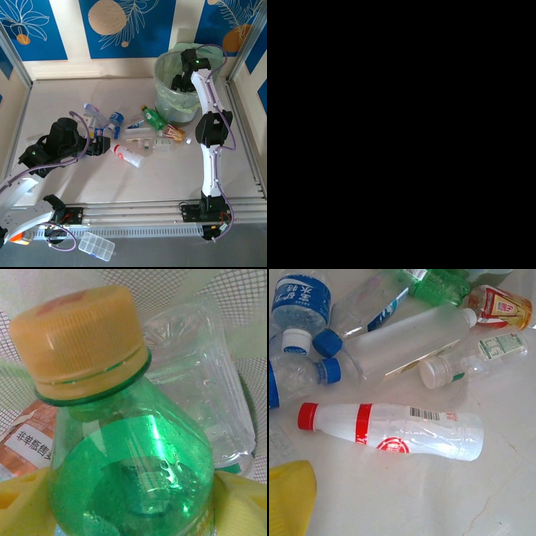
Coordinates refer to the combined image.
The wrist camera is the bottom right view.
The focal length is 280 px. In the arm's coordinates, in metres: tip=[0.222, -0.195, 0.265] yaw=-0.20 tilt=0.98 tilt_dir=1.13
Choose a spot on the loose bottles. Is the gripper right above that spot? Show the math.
Loose bottles: at (396, 431)
Going straight down, the gripper lands at: (351, 506)
Offset right in the image ≈ 0.034 m
Offset up in the image ≈ 0.071 m
Image right, in the arm's axes = (cos(yaw), sin(yaw)) = (cos(-0.20), sin(-0.20)) = (0.980, -0.199)
Image up, in the arm's axes = (-sin(yaw), cos(yaw)) = (0.199, 0.980)
Move = offset right × image right + offset up × image up = 0.034 × (0.980, -0.199) + 0.071 × (0.199, 0.980) = (0.047, 0.063) m
Target = tip + move = (0.222, -0.195) + (0.047, 0.063) = (0.269, -0.132) m
Length of the move = √(0.047² + 0.063²) = 0.079 m
Lined up (within 0.02 m)? 0.079 ≥ 0.02, so no
